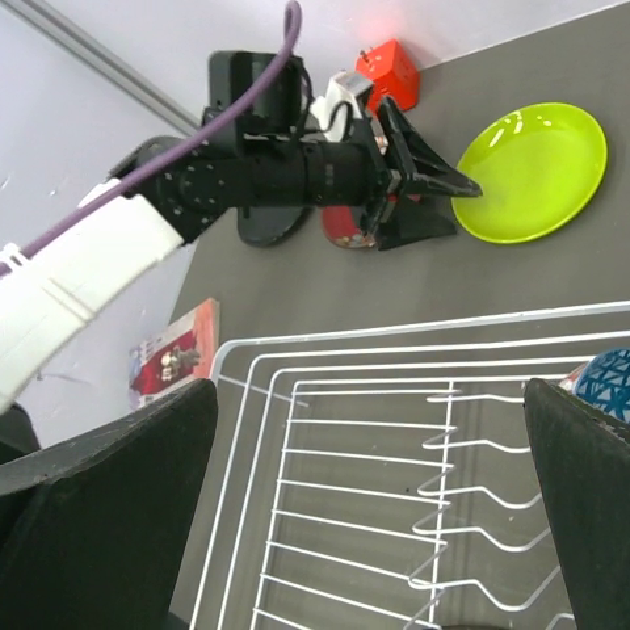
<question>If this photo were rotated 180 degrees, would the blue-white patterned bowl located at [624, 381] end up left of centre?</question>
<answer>yes</answer>
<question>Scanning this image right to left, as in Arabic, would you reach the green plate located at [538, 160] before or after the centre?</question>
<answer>before</answer>
